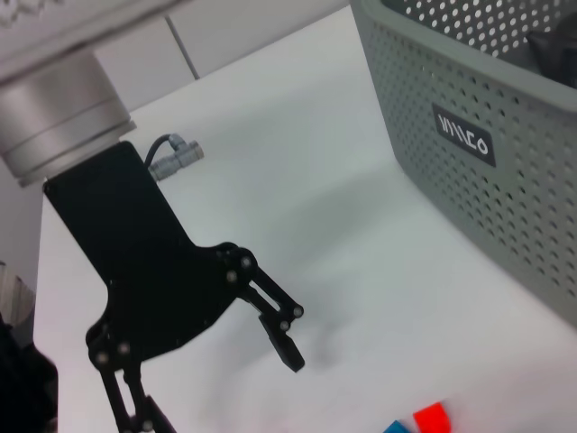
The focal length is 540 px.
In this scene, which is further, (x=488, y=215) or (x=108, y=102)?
(x=488, y=215)

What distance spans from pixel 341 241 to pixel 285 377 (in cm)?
12.1

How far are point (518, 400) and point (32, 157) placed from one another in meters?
0.266

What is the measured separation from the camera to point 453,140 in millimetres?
318

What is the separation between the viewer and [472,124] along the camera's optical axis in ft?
0.938

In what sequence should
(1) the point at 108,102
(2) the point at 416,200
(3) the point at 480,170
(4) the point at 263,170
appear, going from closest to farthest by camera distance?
(1) the point at 108,102
(3) the point at 480,170
(2) the point at 416,200
(4) the point at 263,170

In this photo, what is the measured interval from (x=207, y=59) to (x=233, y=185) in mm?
314

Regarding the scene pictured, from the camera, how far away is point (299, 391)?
34.0 cm

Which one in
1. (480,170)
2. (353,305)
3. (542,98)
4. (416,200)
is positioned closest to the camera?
(542,98)

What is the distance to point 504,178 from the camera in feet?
0.927

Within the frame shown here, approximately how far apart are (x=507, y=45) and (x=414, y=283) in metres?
0.250

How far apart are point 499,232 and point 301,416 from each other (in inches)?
6.25

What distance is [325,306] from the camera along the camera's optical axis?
0.384m

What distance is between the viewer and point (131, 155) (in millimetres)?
249

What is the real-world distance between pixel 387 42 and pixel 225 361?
237 millimetres

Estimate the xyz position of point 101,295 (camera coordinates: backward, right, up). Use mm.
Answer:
(-487, -171, -68)

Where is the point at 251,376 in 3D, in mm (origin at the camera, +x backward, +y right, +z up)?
(-362, -29, -104)

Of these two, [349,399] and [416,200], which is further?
[416,200]

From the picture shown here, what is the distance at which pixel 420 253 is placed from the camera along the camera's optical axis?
0.390 metres

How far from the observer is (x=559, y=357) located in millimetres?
299

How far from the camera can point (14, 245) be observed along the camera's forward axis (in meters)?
0.848

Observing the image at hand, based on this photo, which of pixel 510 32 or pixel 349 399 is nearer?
pixel 349 399

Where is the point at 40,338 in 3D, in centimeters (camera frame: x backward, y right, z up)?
(-47.2, -21.8, -10.3)
